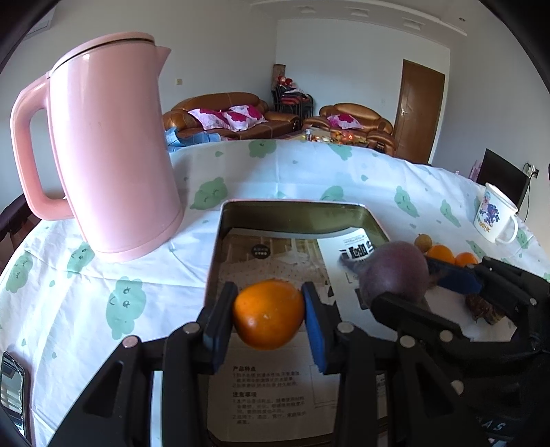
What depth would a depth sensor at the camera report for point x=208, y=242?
21.9 cm

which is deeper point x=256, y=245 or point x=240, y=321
Point x=256, y=245

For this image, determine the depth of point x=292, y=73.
338.7 cm

